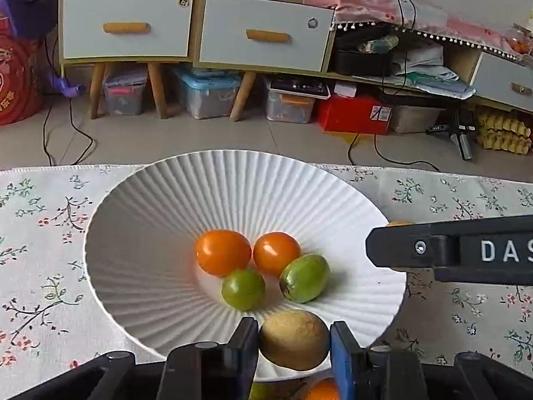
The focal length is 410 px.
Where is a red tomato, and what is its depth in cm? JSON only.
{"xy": [222, 250], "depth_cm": 25.6}
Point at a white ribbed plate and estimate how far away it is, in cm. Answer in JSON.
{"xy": [146, 280], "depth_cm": 23.4}
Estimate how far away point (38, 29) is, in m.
0.873
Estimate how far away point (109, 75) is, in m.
1.026
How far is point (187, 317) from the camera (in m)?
0.222
